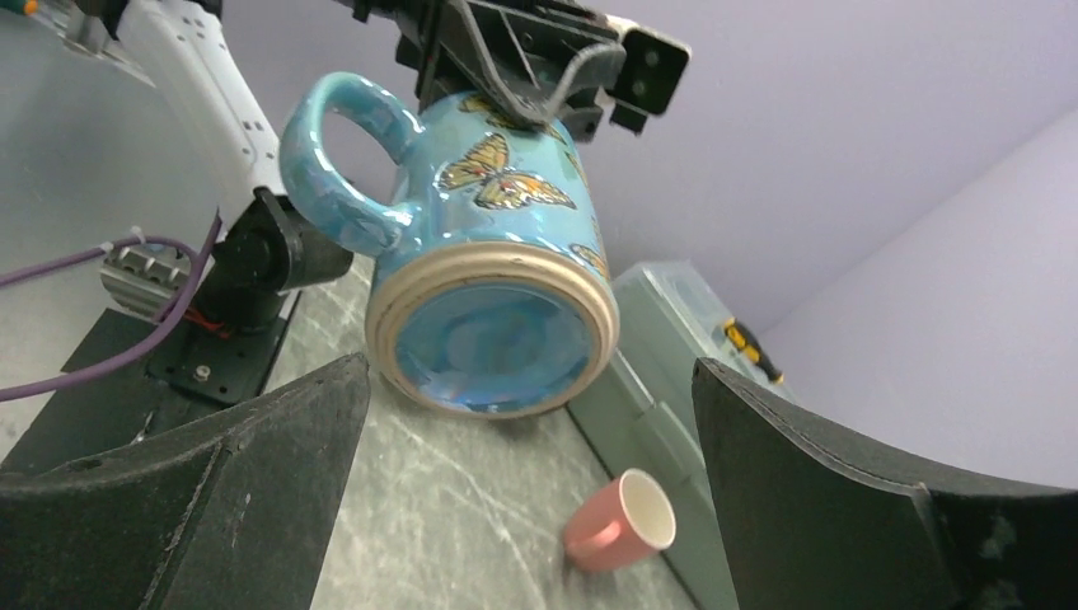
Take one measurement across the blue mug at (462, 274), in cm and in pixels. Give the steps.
Actual size ≈ 12.6 cm
Edges: (414, 114), (506, 416)
Size in the image = √((506 - 414)² + (416 - 114)²) = 316 px
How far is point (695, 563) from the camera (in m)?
0.672
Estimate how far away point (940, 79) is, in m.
0.716
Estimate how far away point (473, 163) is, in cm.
19.0
